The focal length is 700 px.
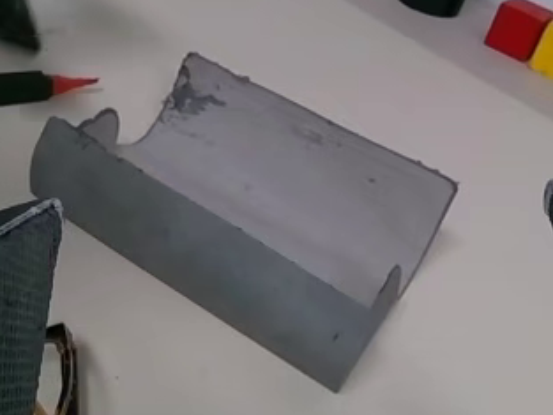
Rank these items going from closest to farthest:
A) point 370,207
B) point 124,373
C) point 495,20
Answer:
point 124,373 < point 370,207 < point 495,20

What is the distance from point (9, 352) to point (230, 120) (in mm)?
277

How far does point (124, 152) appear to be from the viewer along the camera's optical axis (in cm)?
33.9

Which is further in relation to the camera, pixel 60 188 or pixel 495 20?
pixel 495 20

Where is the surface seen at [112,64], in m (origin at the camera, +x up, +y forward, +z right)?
(0.086, 0.411, -0.098)

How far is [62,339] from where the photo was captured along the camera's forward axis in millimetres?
225

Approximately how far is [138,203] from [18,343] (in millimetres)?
189

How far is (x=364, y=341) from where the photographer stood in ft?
0.822

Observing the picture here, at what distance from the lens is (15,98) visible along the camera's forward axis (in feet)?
1.145

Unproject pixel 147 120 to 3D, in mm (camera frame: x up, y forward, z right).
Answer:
(47, 374, -70)

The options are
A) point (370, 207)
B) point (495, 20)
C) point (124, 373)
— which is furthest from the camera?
point (495, 20)

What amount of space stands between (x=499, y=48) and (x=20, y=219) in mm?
587

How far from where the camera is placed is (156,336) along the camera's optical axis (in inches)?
10.14

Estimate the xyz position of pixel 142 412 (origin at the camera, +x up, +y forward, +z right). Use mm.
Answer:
(-67, 230, -44)

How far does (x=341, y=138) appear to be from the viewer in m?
0.328

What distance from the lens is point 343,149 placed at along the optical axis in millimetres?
328

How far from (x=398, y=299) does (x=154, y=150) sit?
140mm

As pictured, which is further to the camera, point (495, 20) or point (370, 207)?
point (495, 20)

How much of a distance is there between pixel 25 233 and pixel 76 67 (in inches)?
13.07

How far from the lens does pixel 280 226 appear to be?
0.329m

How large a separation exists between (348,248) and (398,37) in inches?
11.76

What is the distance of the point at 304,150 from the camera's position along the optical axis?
0.336 meters
